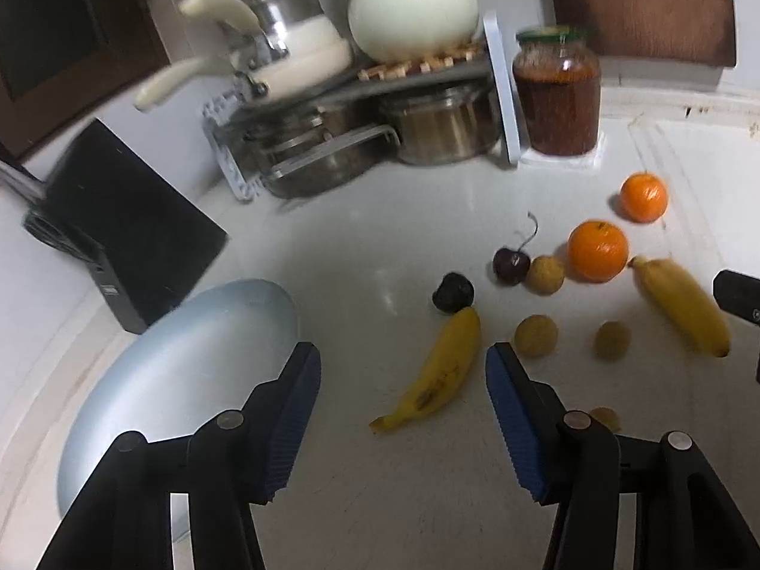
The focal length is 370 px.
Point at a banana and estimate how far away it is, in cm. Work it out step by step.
Location: (437, 373)
Edge pixels: (421, 368), (455, 394)
Apparent size = sqrt((455 - 421)^2 + (394 - 368)^2) = 43 px
Actual size ≈ 2.5 cm
Depth = focal length * actual size / apparent size = 370 * 2.5 / 43 = 21.5 cm
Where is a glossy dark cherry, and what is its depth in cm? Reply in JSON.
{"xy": [510, 264], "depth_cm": 26.0}
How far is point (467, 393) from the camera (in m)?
0.212
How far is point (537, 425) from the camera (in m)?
0.071
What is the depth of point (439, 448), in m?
0.188
